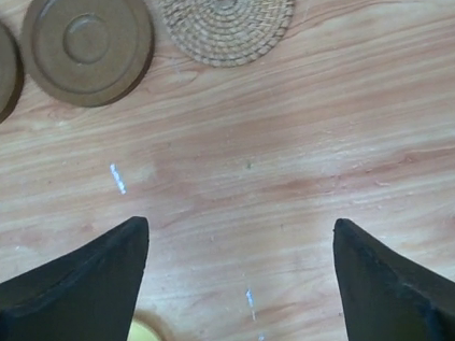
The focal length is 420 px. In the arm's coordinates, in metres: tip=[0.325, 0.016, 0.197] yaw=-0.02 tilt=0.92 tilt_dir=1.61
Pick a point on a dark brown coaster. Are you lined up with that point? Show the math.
Dark brown coaster: at (86, 32)
Where the gripper would land if it went straight down: (268, 210)
Gap right in the image ≈ -0.145 m
Gap up in the image ≈ 0.143 m
Image right, in the arm's axes = (cos(yaw), sin(yaw)) = (cos(-0.02), sin(-0.02)) = (1.000, -0.020)
Image up, in the arm's axes = (-sin(yaw), cos(yaw)) = (0.020, 1.000)
Move = gap right · image right + gap up · image up = -0.145 · (1.000, -0.020) + 0.143 · (0.020, 1.000) = (-0.142, 0.146) m
New position = tip + move = (0.325, 0.016) + (-0.142, 0.146) = (0.183, 0.162) m
Distance to move = √((-0.142)² + 0.146²) = 0.204 m
Lined up (within 0.02 m)? 0.204 ≥ 0.02, so no
